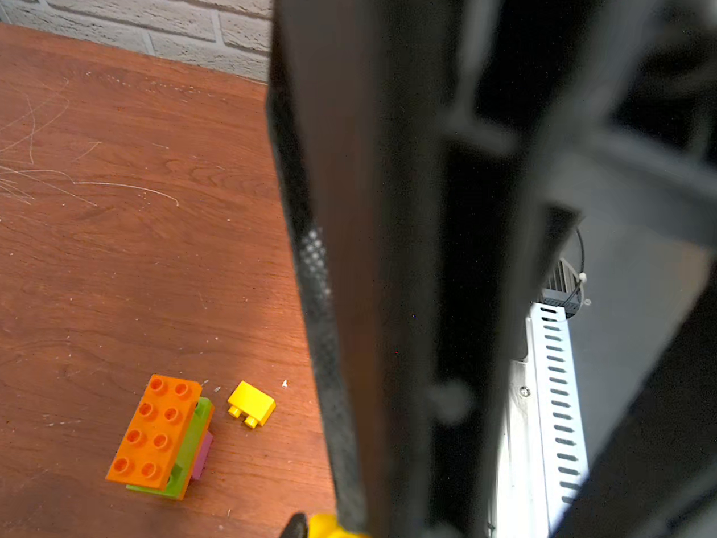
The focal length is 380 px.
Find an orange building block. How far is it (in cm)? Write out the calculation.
Pixel: (146, 456)
Edges: (130, 422), (181, 442)
Apparent size = √((181 - 130)² + (442 - 422)²) = 55 px
Physical size ≈ 3.4 cm
Distance = focal length · physical size / apparent size = 380 · 3.4 / 55 = 23.5 cm
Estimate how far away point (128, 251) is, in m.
0.38
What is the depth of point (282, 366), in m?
0.34
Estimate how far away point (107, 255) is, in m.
0.38
